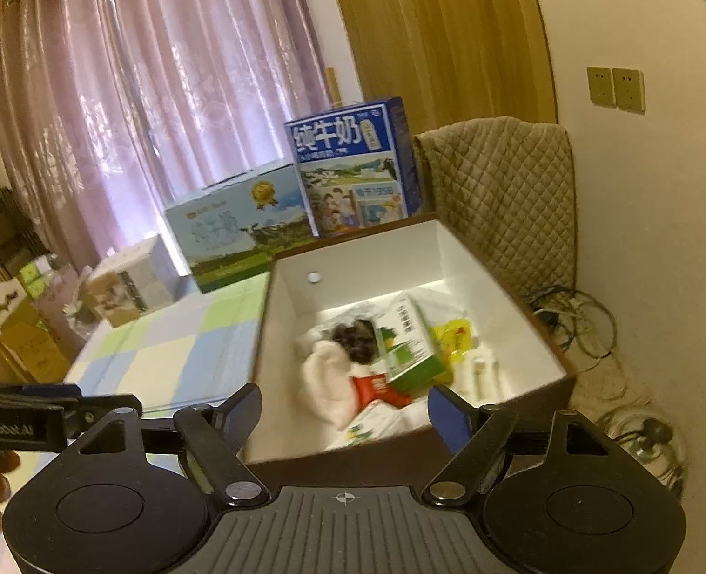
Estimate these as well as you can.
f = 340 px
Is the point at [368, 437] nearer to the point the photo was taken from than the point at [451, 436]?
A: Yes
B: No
B
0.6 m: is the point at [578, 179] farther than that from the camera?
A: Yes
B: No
A
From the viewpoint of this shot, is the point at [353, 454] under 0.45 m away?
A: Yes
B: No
A
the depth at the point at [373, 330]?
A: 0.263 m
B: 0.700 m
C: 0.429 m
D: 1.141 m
C
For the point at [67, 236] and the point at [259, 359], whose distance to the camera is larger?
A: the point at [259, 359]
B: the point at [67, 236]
B
